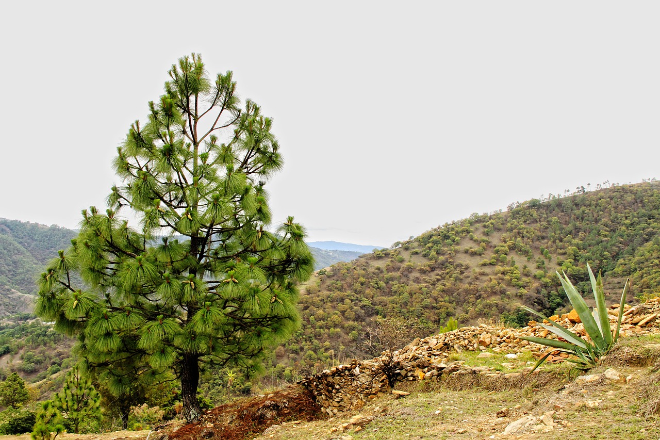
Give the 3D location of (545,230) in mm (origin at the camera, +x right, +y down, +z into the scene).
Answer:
(25744, 1292, 37625)

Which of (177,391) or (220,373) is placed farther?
(220,373)

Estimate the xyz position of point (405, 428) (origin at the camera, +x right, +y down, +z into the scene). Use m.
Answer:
(0.64, 1.78, 2.69)

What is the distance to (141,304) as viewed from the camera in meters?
4.89

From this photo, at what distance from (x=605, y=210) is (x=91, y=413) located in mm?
47266

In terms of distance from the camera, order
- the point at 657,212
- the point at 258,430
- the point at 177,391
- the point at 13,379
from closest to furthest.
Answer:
the point at 258,430 < the point at 177,391 < the point at 13,379 < the point at 657,212

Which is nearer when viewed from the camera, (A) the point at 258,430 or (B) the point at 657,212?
(A) the point at 258,430

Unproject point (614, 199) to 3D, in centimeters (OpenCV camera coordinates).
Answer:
(3337, -242, 3694)

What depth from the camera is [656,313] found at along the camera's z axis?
3.84 metres

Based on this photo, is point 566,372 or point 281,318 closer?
point 566,372

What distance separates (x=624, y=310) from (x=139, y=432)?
7.63m

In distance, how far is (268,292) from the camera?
4.48m

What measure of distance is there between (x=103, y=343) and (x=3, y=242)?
7362cm

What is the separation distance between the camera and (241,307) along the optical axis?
468 centimetres

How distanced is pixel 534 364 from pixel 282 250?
11.7ft

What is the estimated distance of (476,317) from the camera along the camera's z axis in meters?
24.4

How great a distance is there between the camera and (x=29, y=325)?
31.9m

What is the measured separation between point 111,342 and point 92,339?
433 mm

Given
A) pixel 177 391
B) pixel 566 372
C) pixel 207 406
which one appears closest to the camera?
pixel 566 372

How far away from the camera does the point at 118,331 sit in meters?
4.38

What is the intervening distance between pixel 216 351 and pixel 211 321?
1.19 metres

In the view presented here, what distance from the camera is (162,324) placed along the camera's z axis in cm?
409

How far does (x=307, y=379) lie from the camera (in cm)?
487
